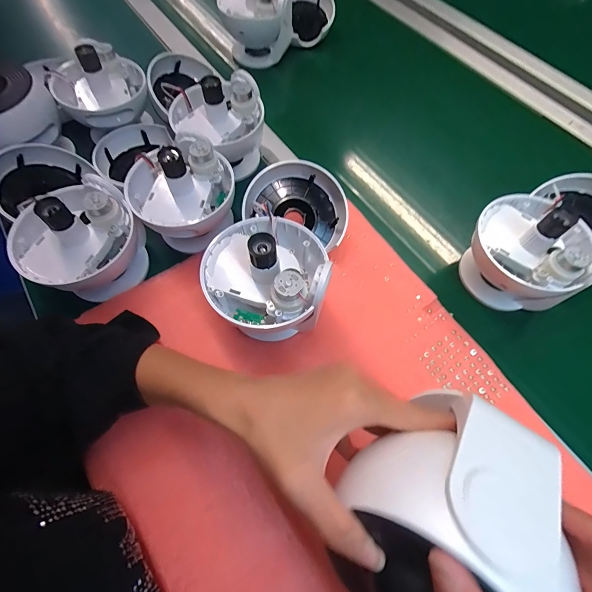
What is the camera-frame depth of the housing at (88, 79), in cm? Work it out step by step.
Opposite edges: (43, 80), (146, 80)
True span across the line of sight ≈ 14.0 cm
Span in pixels = 146 - 43 = 103 px
Focal length ≈ 330 px
Distance from the camera = focal length · true span / span in pixels = 330 · 14.0 / 103 = 44.9 cm
